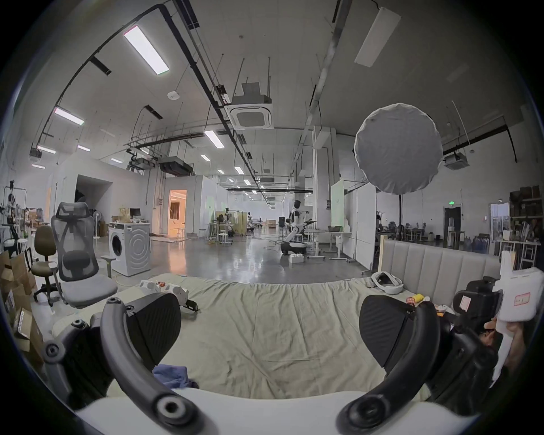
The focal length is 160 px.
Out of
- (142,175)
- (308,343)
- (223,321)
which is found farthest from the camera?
(142,175)

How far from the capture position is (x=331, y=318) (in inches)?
27.01

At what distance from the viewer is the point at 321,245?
574.1 centimetres

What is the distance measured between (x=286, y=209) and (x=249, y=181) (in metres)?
2.374

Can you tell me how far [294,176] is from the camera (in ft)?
25.348

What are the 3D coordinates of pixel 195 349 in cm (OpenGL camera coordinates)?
(-28.7, -49.1, -42.7)

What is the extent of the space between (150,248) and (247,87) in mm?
5106

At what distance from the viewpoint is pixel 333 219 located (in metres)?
4.487

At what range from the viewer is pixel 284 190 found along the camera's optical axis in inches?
293.51

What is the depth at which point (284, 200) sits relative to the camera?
292.73 inches

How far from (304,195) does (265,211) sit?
1.966 meters

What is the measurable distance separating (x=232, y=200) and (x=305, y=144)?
14.233 ft

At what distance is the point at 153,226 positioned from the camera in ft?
19.452

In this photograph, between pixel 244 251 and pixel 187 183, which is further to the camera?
pixel 187 183

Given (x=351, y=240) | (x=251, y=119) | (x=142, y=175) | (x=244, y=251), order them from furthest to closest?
(x=142, y=175), (x=244, y=251), (x=351, y=240), (x=251, y=119)

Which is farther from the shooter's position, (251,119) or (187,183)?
(187,183)

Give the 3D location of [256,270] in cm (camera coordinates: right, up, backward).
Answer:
(-30.9, -103.1, -304.0)

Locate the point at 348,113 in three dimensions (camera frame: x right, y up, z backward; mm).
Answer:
(2796, 3823, -4628)

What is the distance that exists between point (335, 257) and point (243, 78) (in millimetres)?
5868

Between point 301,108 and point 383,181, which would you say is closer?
point 383,181

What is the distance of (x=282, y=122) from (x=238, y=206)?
432.7 centimetres

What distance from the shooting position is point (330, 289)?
1.067 m

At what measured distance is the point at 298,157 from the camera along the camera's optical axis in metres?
7.344
